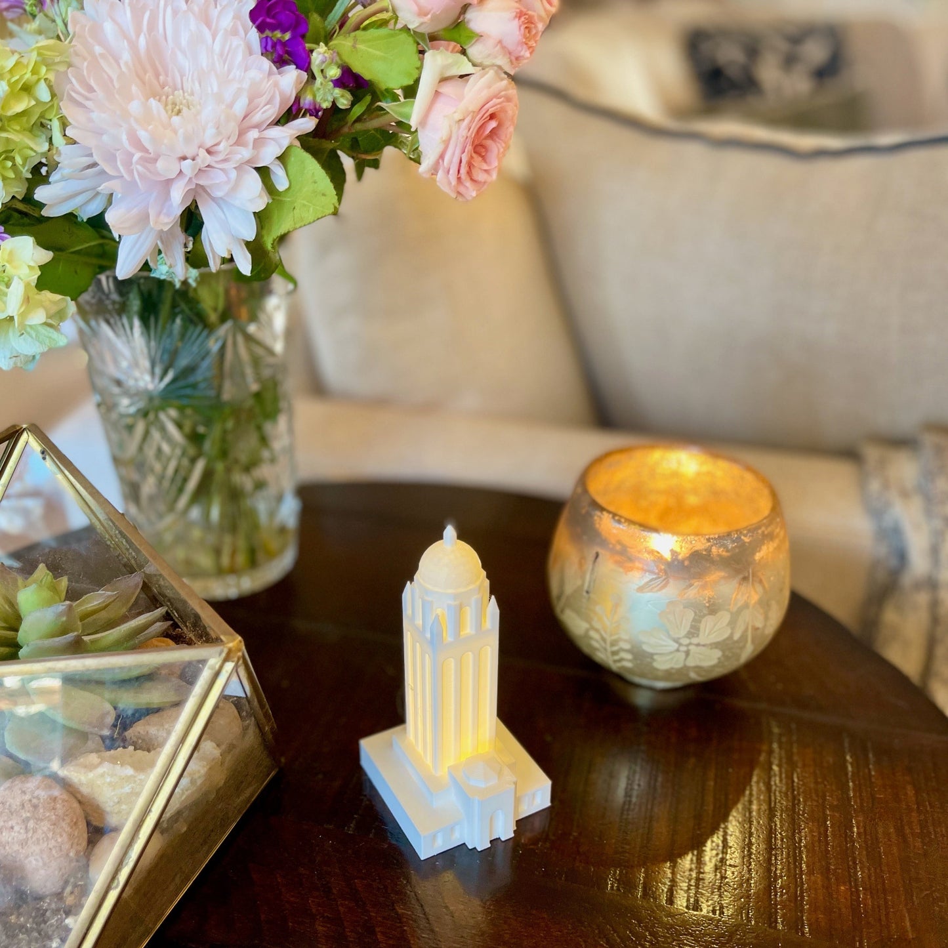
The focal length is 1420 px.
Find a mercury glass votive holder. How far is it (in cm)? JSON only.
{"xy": [669, 564], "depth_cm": 62.5}
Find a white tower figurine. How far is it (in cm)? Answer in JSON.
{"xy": [453, 717], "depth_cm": 59.9}
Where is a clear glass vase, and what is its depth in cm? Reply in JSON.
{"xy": [200, 421], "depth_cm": 70.9}
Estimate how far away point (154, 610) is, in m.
0.58
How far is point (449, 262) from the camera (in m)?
0.95
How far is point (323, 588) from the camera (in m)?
0.78
